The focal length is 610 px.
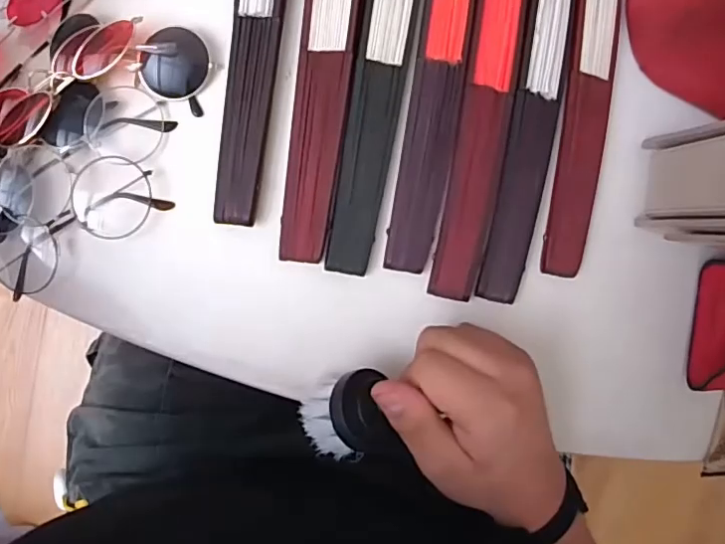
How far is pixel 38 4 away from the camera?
35.2cm

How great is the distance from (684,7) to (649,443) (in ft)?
0.957

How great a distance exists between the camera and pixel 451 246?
1.241 feet

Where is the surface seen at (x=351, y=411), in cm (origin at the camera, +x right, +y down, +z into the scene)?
(-0.4, 7.7, 33.3)

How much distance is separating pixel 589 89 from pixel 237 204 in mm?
242

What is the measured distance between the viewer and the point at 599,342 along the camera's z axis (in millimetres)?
386

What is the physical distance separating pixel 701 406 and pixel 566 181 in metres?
0.204

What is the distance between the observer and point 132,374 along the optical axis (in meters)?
0.500

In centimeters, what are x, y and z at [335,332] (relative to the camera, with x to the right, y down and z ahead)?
(-1.6, 3.8, 37.9)

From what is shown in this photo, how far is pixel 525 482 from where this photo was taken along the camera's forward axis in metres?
0.330

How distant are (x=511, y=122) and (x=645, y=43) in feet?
0.401

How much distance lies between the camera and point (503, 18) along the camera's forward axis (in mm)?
365

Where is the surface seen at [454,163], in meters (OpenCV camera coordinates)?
(0.058, -0.066, 0.374)

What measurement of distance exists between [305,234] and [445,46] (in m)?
0.148

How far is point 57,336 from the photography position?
104.0 cm

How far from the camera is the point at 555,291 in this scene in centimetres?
38.4

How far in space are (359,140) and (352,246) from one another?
6.5cm

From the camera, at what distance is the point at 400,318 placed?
0.381 m
